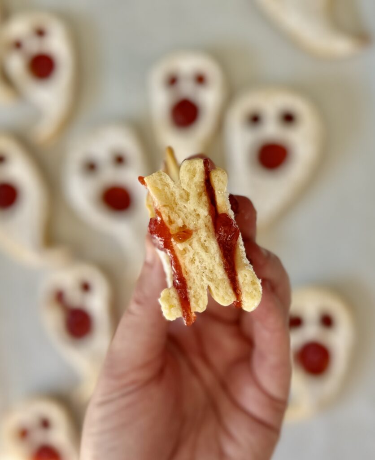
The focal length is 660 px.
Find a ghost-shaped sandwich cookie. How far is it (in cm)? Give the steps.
Pixel: (109, 185)
Endpoints: (97, 130), (134, 272)
Size in pixels = sqrt((134 - 97)**2 + (272 - 130)**2) = 147 px
Actual size ~ 8.5 cm
Distance = focal length * actual size / size in pixels = 660 * 8.5 / 147 = 38.2 cm
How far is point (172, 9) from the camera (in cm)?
40.0
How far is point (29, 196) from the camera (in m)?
0.388
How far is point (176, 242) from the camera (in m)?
0.216
